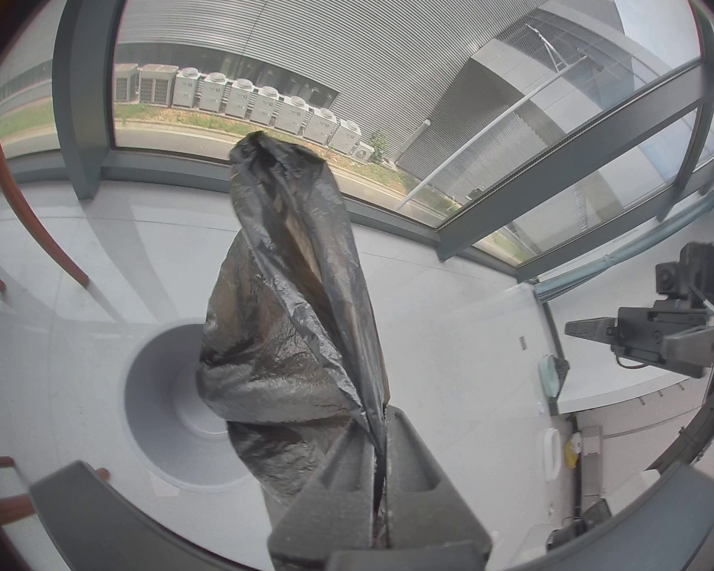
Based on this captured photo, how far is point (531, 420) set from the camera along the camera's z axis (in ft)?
3.665

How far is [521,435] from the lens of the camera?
3.190 feet

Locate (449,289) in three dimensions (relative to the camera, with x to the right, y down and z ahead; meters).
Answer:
(0.477, 0.017, 1.067)

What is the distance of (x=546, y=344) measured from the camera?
1912mm

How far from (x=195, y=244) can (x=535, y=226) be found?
1943 millimetres

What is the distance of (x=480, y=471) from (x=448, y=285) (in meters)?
0.932

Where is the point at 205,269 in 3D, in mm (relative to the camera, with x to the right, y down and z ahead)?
(-388, -44, 496)

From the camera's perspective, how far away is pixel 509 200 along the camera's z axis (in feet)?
2.654

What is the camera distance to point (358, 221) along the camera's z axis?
868 millimetres

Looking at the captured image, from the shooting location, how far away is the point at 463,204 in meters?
0.977

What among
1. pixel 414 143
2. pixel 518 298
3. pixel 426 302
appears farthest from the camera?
pixel 518 298

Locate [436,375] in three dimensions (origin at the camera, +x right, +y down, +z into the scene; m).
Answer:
(0.310, 0.355, 0.778)

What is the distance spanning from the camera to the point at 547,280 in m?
2.050

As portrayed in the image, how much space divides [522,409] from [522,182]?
4.589 feet

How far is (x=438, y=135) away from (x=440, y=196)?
12.51 inches

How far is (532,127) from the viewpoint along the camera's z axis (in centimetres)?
56.6

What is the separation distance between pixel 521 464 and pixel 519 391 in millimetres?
491

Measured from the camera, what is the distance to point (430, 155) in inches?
28.15

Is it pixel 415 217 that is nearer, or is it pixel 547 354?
pixel 415 217

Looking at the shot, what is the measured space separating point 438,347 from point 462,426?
0.364 m

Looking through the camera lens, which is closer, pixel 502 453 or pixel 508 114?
pixel 508 114

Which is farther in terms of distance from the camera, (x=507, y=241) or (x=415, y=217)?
(x=507, y=241)

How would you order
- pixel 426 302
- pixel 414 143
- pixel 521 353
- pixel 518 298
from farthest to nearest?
1. pixel 518 298
2. pixel 521 353
3. pixel 426 302
4. pixel 414 143
